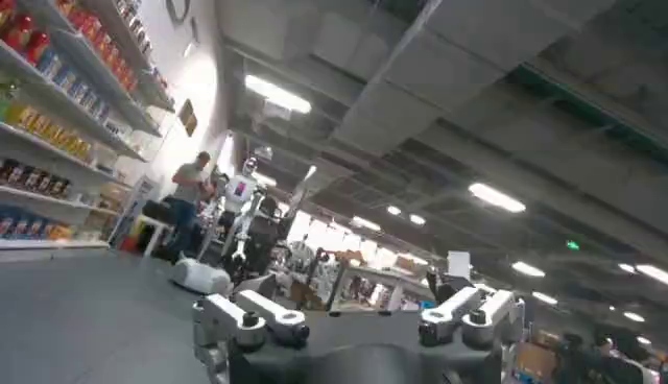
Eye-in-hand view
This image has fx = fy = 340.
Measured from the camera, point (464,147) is 4.826 meters away.
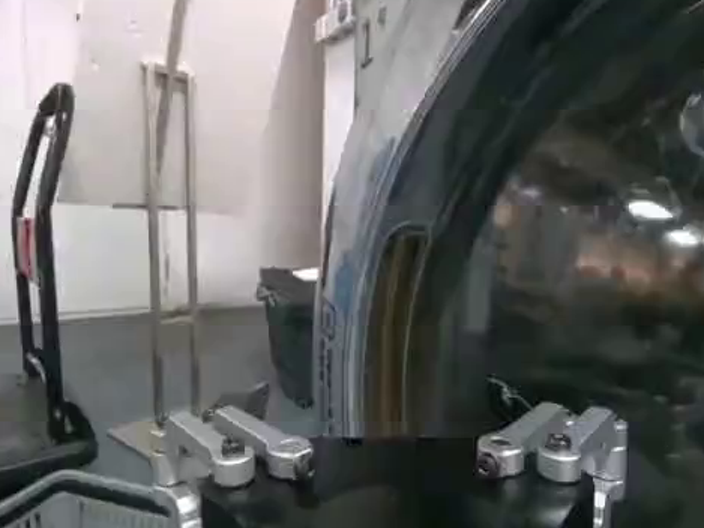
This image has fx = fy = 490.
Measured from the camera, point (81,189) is 1.192 meters away.
